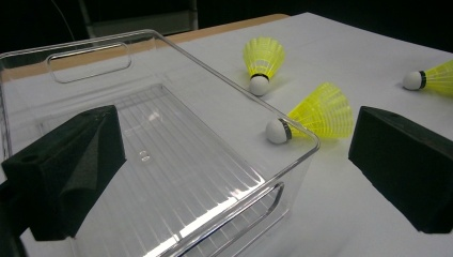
Operator: If this image were projected onto a thin translucent screen, which side of the binned shuttlecock located at (263, 51) would the yellow shuttlecock located at (435, 78) seem to be on, left or right, to someone standing behind the screen?
Robot: Left.
Operator: Suppose the frame gets spun around a half turn. Would the binned shuttlecock located at (263, 51) then be to the right or left of the yellow shuttlecock located at (435, 78)?
Robot: Right.
